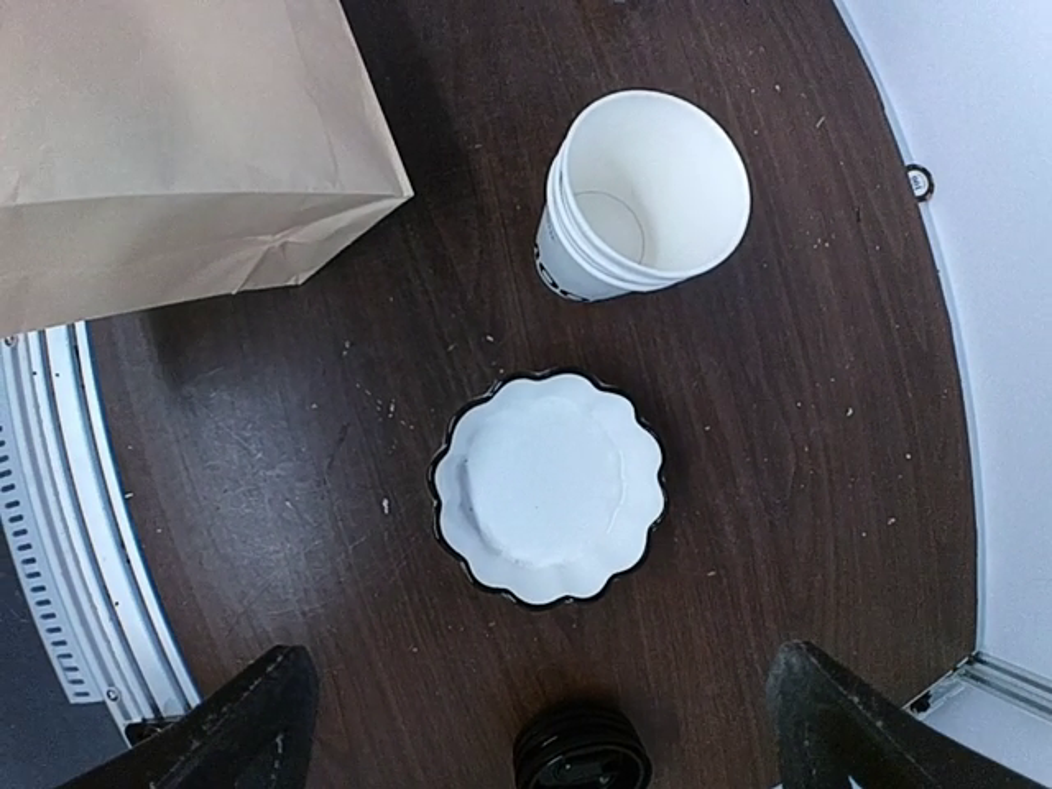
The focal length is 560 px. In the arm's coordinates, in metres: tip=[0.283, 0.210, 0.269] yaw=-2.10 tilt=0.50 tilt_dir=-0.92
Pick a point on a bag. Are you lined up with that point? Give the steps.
Bag: pixel (199, 148)
Going straight down, the gripper lands at: (460, 501)
Error right in the image ≈ -0.112 m
Error up in the image ≈ 0.154 m
Image right, in the arm's axes = (cos(yaw), sin(yaw)) = (cos(-2.10), sin(-2.10)) = (-0.505, -0.863)
Image up, in the arm's axes = (-sin(yaw), cos(yaw)) = (0.863, -0.505)
Move = error right * image right + error up * image up = -0.112 * (-0.505, -0.863) + 0.154 * (0.863, -0.505) = (0.189, 0.019) m
Goal = tip + move = (0.283, 0.210) + (0.189, 0.019) = (0.472, 0.229) m
Distance to move = sqrt(0.189^2 + 0.019^2) = 0.190 m
Lined up (within 0.02 m)? 0.190 >= 0.02, so no
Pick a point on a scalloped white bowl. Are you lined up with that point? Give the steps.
Scalloped white bowl: pixel (549, 492)
Going straight down, the gripper lands at: (460, 501)
Error right in the image ≈ 0.056 m
Error up in the image ≈ 0.003 m
Image right, in the arm's axes = (cos(yaw), sin(yaw)) = (cos(-2.10), sin(-2.10)) = (-0.505, -0.863)
Image up, in the arm's axes = (-sin(yaw), cos(yaw)) = (0.863, -0.505)
Move = error right * image right + error up * image up = 0.056 * (-0.505, -0.863) + 0.003 * (0.863, -0.505) = (-0.026, -0.050) m
Goal = tip + move = (0.283, 0.210) + (-0.026, -0.050) = (0.257, 0.160) m
Distance to move = sqrt((-0.026)^2 + (-0.050)^2) = 0.056 m
Lined up (within 0.02 m)? 0.056 >= 0.02, so no
